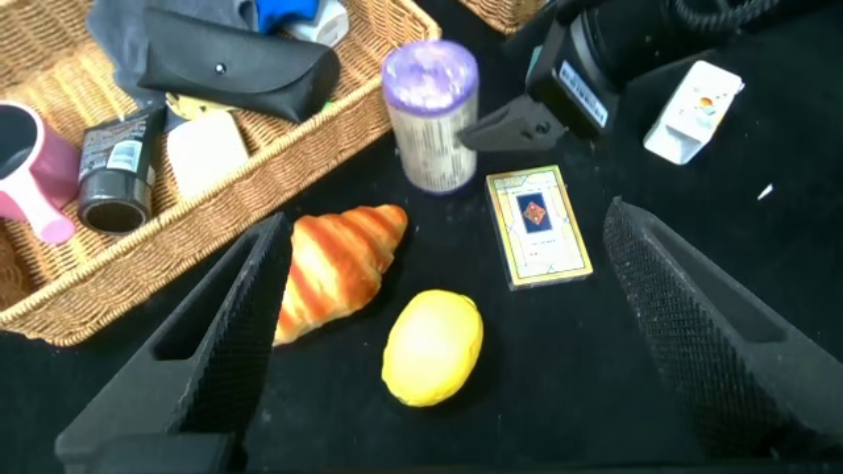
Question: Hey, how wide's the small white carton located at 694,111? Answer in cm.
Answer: 4.5 cm.

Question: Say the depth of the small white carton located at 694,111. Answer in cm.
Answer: 35.0 cm.

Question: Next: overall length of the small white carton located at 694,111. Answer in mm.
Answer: 89 mm.

